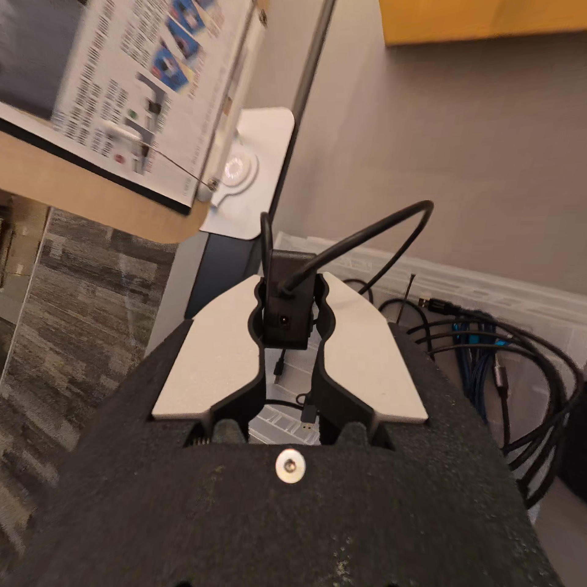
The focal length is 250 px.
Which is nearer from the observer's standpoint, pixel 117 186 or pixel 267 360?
pixel 117 186

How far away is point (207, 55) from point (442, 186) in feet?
0.99

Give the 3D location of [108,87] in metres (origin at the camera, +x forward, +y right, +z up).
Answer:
(0.204, -0.152, 0.170)

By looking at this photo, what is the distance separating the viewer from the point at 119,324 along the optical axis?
1534 mm

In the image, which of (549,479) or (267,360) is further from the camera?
(267,360)

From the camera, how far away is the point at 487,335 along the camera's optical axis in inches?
9.69

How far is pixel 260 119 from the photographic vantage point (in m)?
0.42

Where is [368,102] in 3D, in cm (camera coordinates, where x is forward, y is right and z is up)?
(36.2, 11.0, 28.0)

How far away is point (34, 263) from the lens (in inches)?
77.48

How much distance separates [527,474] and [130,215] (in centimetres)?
41.8

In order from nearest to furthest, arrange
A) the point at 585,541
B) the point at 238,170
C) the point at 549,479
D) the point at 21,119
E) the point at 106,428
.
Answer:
the point at 106,428, the point at 21,119, the point at 549,479, the point at 585,541, the point at 238,170

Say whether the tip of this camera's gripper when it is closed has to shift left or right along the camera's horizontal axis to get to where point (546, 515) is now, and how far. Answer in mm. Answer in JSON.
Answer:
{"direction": "right", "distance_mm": 248}

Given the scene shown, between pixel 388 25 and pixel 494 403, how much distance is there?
0.49 metres

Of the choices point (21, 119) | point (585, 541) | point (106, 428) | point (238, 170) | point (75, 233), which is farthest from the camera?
point (75, 233)

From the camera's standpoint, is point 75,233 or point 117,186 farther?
point 75,233

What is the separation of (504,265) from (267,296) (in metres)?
0.31

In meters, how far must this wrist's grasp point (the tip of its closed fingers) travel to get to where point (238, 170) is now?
0.35

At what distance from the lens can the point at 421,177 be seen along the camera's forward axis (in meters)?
0.32

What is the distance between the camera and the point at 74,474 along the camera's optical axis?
51mm

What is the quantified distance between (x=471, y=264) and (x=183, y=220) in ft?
1.09

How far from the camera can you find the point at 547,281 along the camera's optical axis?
265 millimetres

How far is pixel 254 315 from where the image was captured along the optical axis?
0.10m

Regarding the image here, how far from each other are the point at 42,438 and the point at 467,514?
2.56 meters

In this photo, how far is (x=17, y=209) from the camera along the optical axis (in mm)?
2159

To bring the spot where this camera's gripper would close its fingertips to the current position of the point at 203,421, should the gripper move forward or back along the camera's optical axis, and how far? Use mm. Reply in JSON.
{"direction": "back", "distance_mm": 82}

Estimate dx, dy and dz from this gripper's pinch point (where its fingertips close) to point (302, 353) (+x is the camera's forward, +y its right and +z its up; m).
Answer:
(0.207, 0.014, -0.094)

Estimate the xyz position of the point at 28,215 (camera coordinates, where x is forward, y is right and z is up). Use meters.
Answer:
(2.088, -2.248, 0.662)
